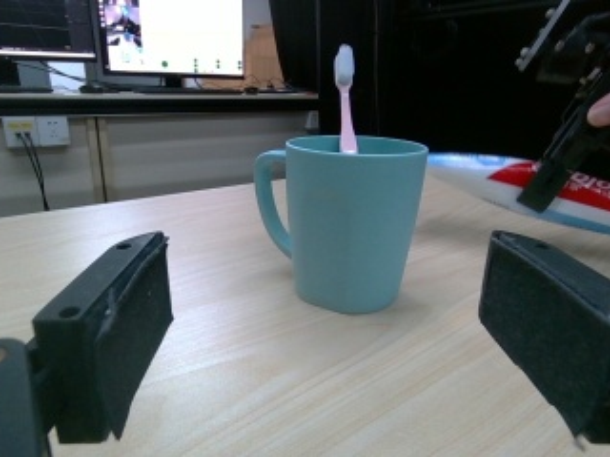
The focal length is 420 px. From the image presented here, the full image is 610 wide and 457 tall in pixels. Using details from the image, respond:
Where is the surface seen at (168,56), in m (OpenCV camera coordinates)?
(-0.545, -0.689, 1.621)

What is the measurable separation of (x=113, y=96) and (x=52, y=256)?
984mm

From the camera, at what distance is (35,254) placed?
327 mm

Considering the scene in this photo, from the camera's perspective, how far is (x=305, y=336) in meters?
0.24

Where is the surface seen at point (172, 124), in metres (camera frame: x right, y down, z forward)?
(-0.475, -0.372, 1.457)

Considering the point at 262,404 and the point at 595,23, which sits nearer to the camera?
the point at 262,404

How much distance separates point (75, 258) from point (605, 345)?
34.6 centimetres

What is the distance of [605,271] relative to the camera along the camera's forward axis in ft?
1.12

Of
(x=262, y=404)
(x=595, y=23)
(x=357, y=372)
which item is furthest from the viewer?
(x=595, y=23)

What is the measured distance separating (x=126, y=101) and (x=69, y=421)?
4.083 ft

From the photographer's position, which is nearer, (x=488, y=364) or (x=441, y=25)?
(x=488, y=364)

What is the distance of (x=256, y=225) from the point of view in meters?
0.42

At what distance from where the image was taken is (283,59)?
2160mm

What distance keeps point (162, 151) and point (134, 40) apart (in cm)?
46.6

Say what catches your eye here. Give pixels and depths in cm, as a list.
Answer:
- tube [567,191]: 34.2 cm
- table [214,237]: 38.2 cm
- cup [351,223]: 23.4 cm
- brush [345,94]: 30.4 cm

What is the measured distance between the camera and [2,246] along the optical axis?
13.30 inches

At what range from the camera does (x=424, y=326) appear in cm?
25.1

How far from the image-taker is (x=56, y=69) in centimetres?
149.1
